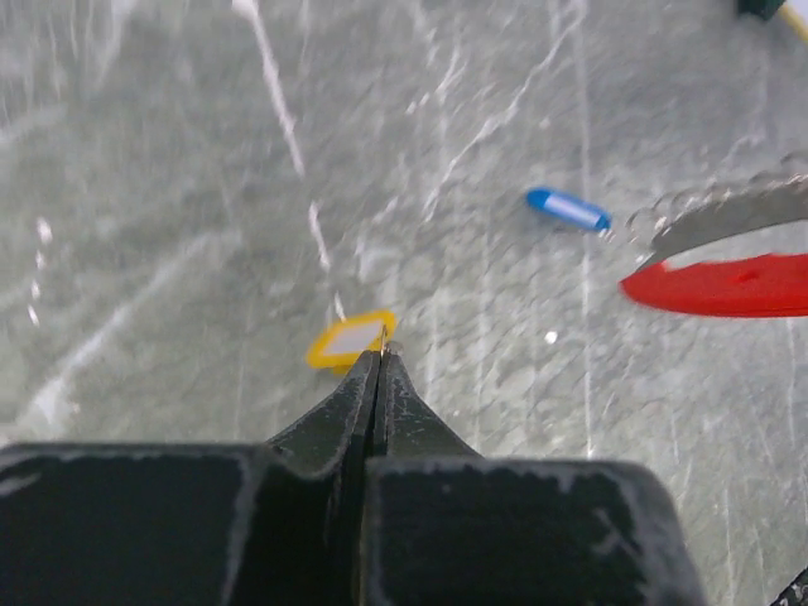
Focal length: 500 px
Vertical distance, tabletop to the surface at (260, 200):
0 millimeters.
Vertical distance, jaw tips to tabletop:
75 millimeters.
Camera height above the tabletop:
209 millimeters.
